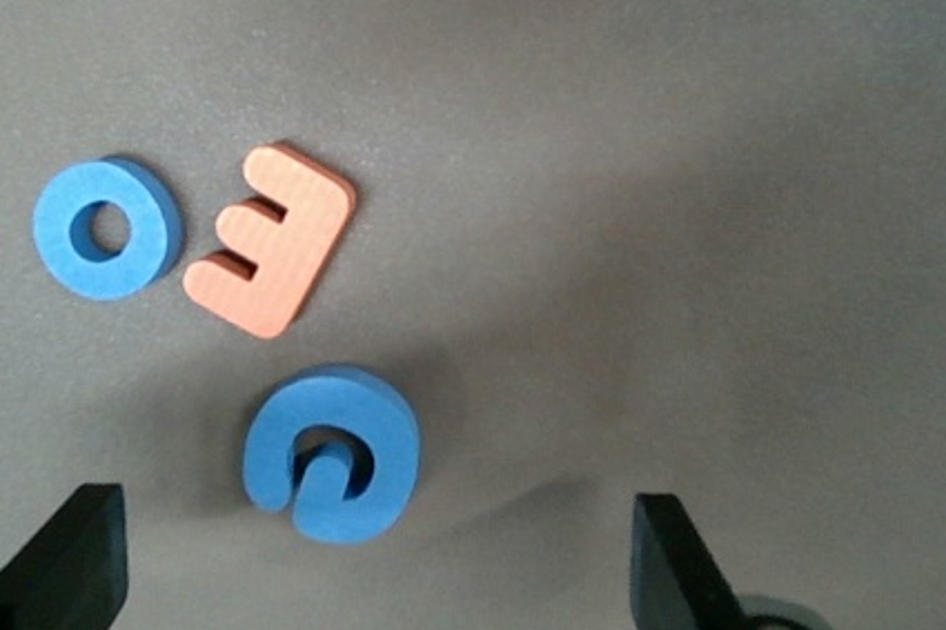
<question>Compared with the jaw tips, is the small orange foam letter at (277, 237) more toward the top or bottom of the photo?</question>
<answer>The small orange foam letter at (277, 237) is closer to the top edge than the jaw tips.</answer>
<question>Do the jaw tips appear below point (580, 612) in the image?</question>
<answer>No.</answer>
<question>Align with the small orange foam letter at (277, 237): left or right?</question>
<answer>Pretty sure it's left.</answer>
